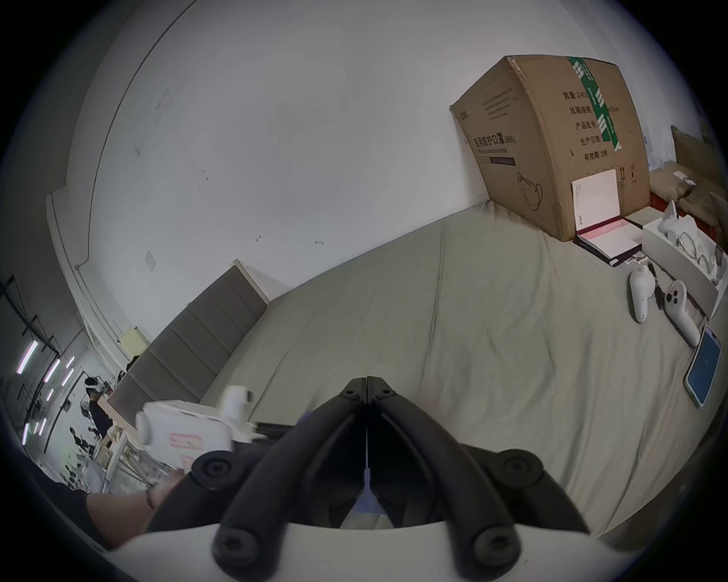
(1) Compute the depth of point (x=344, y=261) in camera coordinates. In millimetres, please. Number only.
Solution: 1206
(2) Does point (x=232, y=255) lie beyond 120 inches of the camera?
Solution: no
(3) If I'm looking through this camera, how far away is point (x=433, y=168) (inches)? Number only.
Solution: 34.7
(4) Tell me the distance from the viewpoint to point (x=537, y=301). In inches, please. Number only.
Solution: 13.2
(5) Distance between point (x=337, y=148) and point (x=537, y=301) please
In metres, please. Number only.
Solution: 1.013
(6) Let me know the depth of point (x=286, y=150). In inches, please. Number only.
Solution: 35.7
